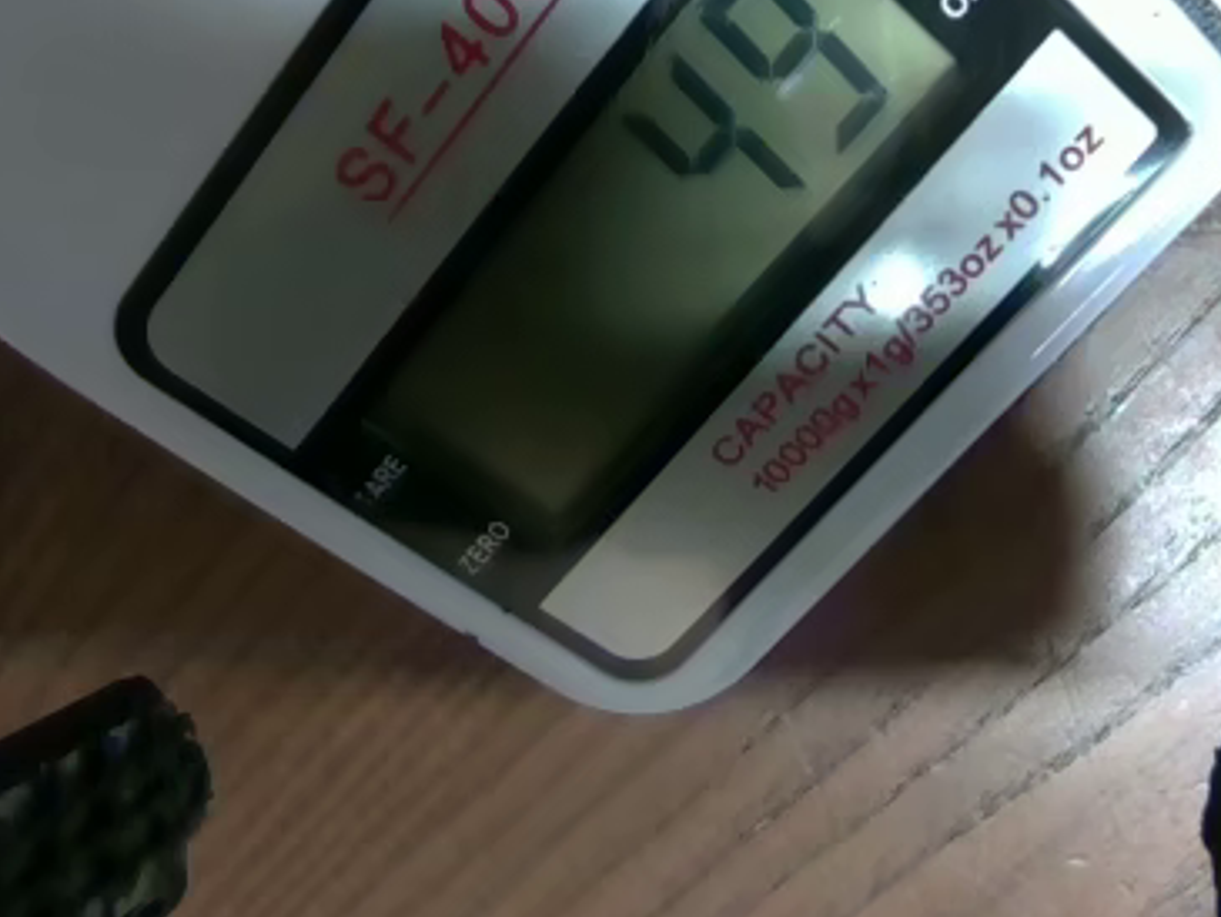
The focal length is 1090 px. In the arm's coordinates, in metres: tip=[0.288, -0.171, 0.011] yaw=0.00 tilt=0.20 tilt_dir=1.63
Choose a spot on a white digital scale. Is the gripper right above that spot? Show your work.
White digital scale: at (556, 142)
Going straight down, the gripper lands at: (707, 711)
Offset right in the image ≈ -0.011 m
Offset up in the image ≈ 0.053 m
Image right, in the arm's axes = (cos(yaw), sin(yaw)) = (cos(0.00), sin(0.00)) = (1.000, 0.000)
Image up, in the arm's axes = (-sin(yaw), cos(yaw)) = (0.000, 1.000)
Move = offset right × image right + offset up × image up = -0.011 × (1.000, 0.000) + 0.053 × (0.000, 1.000) = (-0.011, 0.053) m
Target = tip + move = (0.288, -0.171) + (-0.011, 0.053) = (0.277, -0.118) m
Distance to move = √((-0.011)² + 0.053²) = 0.054 m
Lined up (within 0.02 m)? 0.054 ≥ 0.02, so no
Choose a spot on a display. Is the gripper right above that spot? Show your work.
Display: at (781, 85)
Going straight down, the gripper lands at: (707, 711)
Offset right in the image ≈ 0.006 m
Offset up in the image ≈ 0.057 m
Image right, in the arm's axes = (cos(yaw), sin(yaw)) = (cos(0.00), sin(0.00)) = (1.000, 0.000)
Image up, in the arm's axes = (-sin(yaw), cos(yaw)) = (0.000, 1.000)
Move = offset right × image right + offset up × image up = 0.006 × (1.000, 0.000) + 0.057 × (0.000, 1.000) = (0.006, 0.057) m
Target = tip + move = (0.288, -0.171) + (0.006, 0.057) = (0.294, -0.114) m
Distance to move = √(0.006² + 0.057²) = 0.057 m
Lined up (within 0.02 m)? 0.057 ≥ 0.02, so no
